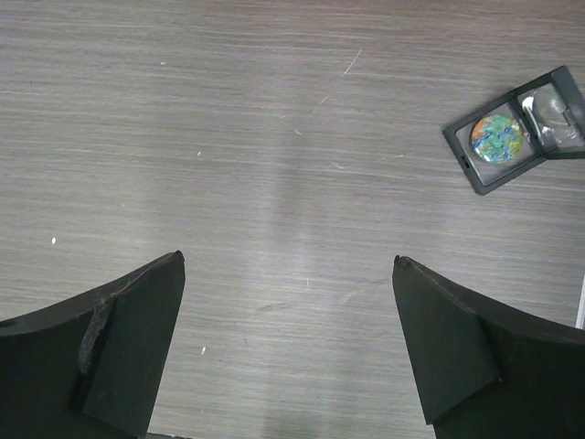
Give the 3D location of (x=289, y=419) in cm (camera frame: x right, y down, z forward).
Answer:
(-0.5, 20.2, 35.8)

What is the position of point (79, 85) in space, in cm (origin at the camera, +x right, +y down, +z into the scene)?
(-20.7, -12.9, 34.2)

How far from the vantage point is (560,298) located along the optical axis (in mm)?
335

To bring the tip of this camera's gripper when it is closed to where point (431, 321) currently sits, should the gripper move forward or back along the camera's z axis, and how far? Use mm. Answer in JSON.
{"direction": "back", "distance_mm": 42}

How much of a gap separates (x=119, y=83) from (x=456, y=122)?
0.320m

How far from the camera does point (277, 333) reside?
1.154 feet

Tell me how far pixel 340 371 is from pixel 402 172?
202 millimetres

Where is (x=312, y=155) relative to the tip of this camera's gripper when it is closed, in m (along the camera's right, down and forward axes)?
(0.020, -0.078, 0.186)

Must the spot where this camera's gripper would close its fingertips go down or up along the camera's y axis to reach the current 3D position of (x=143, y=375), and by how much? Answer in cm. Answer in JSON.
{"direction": "down", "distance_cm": 3.0}

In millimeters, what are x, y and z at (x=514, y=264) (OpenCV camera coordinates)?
(208, 43, 334)

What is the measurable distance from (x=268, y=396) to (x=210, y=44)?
346mm

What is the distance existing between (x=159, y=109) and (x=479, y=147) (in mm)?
297

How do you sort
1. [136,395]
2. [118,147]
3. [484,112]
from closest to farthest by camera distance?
[136,395], [484,112], [118,147]

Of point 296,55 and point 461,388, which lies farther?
point 296,55

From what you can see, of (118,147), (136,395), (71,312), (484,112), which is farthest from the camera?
(118,147)

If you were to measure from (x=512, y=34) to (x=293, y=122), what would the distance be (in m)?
0.210

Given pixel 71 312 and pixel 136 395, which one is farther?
pixel 136 395

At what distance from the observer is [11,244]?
359 millimetres

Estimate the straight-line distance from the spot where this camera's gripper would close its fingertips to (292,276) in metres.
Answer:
0.201

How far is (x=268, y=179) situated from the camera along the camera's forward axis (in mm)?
340

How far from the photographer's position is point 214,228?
347 millimetres

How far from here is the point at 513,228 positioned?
33.2 centimetres

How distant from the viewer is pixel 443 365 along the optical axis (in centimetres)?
9.8

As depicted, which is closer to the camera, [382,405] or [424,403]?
[424,403]

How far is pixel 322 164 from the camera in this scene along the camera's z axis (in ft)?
1.103

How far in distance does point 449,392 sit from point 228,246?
0.275m

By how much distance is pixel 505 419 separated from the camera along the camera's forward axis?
2.88 inches
